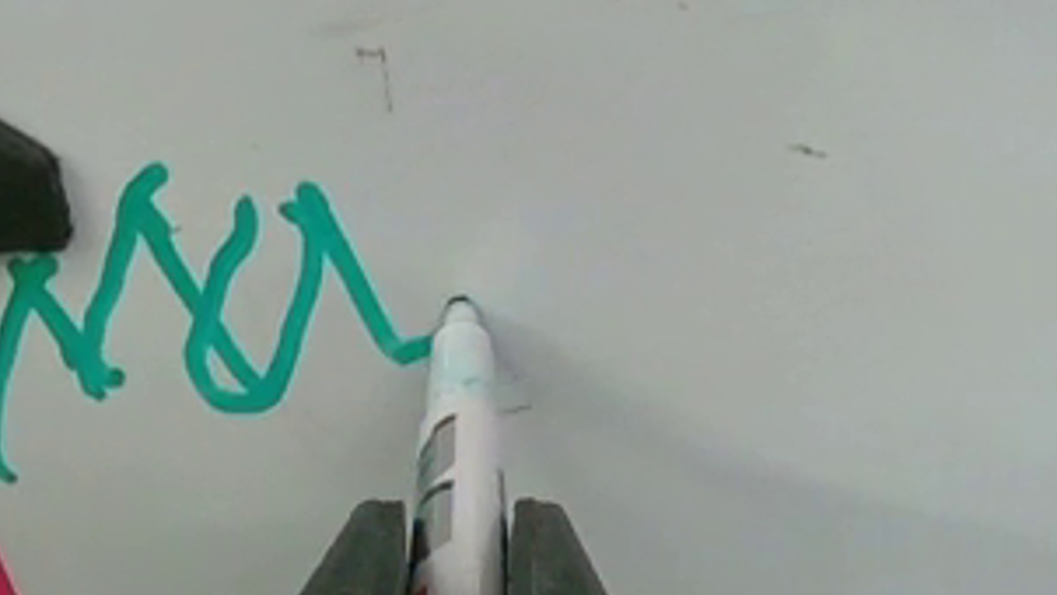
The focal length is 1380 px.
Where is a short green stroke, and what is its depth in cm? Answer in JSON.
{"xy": [225, 376], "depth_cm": 19.2}
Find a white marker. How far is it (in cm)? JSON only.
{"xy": [442, 593], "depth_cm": 12.3}
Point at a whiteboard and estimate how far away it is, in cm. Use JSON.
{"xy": [1002, 106], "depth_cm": 17.2}
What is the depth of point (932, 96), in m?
0.17
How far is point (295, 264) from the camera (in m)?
0.18
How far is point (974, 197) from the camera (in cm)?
17.7
